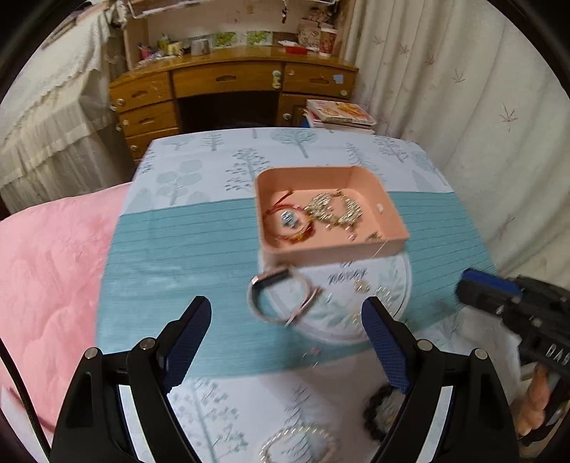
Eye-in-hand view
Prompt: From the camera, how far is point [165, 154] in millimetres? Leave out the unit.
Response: 359

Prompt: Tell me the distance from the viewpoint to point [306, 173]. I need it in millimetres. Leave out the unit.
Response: 297

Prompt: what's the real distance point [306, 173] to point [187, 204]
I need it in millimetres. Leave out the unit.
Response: 177

